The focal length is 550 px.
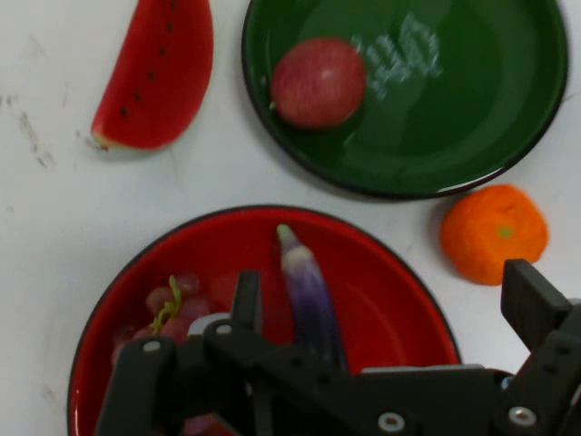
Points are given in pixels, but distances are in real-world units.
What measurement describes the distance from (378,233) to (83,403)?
21.7cm

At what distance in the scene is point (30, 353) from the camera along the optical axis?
0.383 meters

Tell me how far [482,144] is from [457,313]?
0.385 ft

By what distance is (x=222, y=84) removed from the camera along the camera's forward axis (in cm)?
41.9

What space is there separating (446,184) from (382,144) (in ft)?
0.185

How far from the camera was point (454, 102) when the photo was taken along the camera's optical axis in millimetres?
397

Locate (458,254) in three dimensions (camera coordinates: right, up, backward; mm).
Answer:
(105, -24, -345)

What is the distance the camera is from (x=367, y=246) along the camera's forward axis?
0.339 m

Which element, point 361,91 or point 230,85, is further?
point 230,85

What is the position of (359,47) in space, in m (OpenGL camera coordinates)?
(0.052, 0.128, -0.415)

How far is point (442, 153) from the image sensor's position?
38.7 centimetres

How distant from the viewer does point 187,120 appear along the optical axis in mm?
395

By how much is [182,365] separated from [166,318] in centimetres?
21.7

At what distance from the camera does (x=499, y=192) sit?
33.7 cm

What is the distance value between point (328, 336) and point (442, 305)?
0.087 meters

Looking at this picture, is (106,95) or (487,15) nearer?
(106,95)

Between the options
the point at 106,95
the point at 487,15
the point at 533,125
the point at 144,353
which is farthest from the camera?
the point at 487,15

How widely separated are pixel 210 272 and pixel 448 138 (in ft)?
0.629

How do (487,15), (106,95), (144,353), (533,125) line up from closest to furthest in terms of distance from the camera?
(144,353) < (106,95) < (533,125) < (487,15)

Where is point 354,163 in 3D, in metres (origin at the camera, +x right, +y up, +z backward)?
(0.044, 0.038, -0.385)

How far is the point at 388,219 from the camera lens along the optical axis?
0.383 metres

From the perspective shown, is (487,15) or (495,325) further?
(487,15)

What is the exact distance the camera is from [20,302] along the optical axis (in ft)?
1.285
